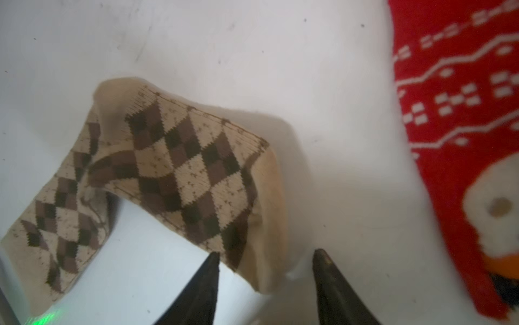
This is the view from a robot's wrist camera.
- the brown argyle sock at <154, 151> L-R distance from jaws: 7 cm to the left
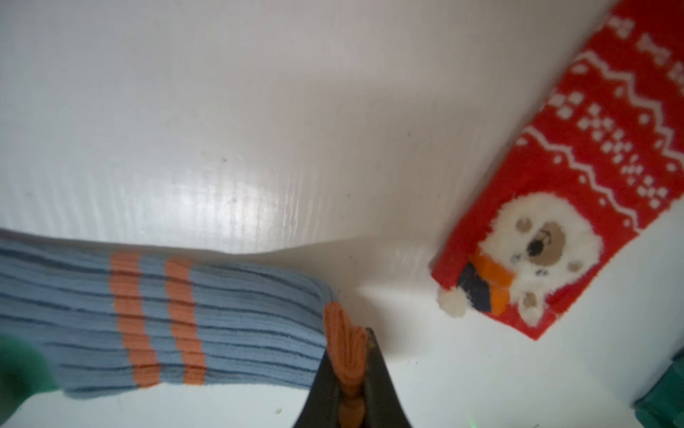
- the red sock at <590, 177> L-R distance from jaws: 10 cm to the right
